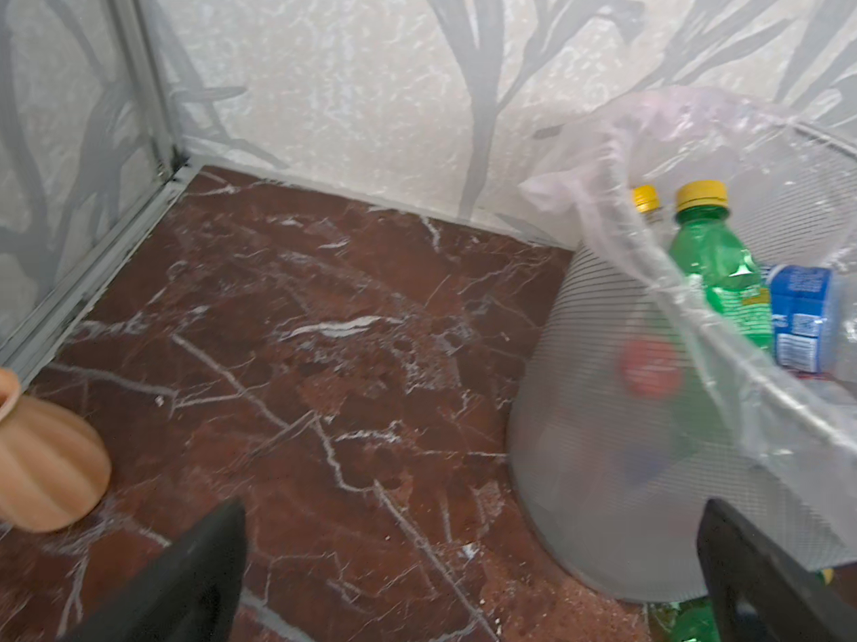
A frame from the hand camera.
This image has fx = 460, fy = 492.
How far to go forward till I'm level with the terracotta vase seen at column 28, row 450?
approximately 12.9 centimetres

Is the terracotta vase seen at column 28, row 450 left or right of the gripper, and by how much?
24.7 centimetres left

How much does the wrist need to advance for the fingertips to be even with the green bottle seen at column 710, row 252?
approximately 18.5 centimetres

I need to line up with the green bottle seen at column 710, row 252. How far sideways?
14.7 centimetres right

